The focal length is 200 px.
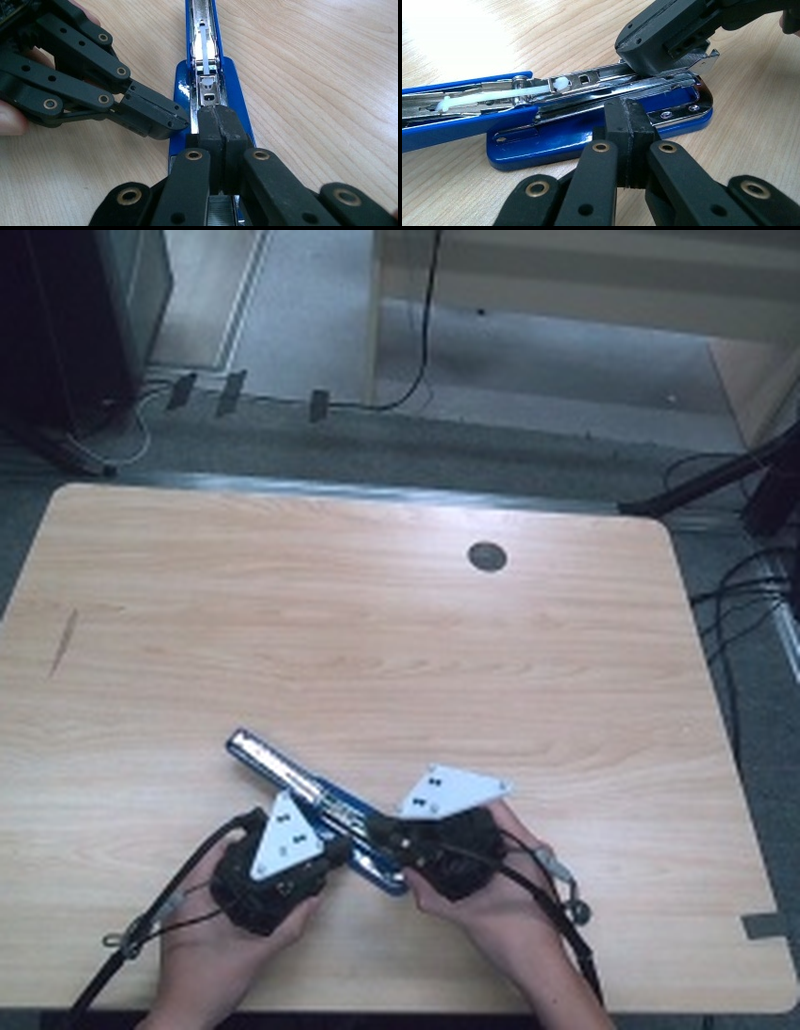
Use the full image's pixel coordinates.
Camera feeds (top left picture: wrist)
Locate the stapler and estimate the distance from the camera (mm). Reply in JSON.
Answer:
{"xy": [181, 94], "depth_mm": 153}

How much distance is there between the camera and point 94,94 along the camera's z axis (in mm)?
100

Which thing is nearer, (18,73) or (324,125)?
(18,73)

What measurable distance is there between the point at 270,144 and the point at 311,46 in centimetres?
10.8

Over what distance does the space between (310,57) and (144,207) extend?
0.185 metres

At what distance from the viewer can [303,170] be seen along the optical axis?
0.429 feet

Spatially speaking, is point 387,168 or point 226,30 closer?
point 387,168

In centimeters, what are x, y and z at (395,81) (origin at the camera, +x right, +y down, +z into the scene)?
(15.6, -2.5, 16.1)

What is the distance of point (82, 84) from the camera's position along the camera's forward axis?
98mm

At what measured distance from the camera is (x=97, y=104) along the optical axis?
0.099m

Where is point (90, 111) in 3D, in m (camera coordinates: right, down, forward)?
(-0.054, -0.001, 0.102)

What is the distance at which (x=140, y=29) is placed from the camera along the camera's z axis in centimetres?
21.2

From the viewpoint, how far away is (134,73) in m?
0.181

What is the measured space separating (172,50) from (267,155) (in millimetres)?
152

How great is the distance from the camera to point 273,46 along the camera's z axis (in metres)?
0.188

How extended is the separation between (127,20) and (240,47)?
127 mm

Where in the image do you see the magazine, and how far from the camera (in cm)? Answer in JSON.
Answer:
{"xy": [205, 70], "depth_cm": 12.7}

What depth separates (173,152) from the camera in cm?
11.4

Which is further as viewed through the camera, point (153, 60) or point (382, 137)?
point (153, 60)
